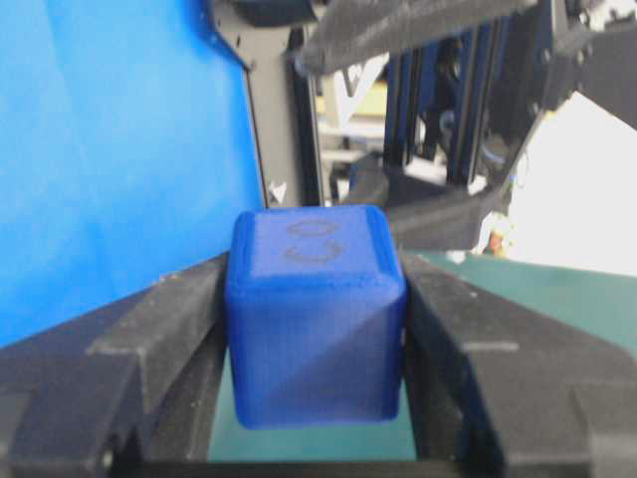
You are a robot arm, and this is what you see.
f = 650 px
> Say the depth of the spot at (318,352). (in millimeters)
130 millimetres
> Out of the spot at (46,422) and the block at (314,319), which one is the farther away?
The block at (314,319)
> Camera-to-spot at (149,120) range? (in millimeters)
530 millimetres
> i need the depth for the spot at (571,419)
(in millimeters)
78 millimetres
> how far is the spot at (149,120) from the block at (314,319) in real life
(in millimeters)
441 millimetres
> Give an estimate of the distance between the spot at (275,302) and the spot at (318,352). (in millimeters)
14 millimetres
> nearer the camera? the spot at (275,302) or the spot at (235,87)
The spot at (275,302)
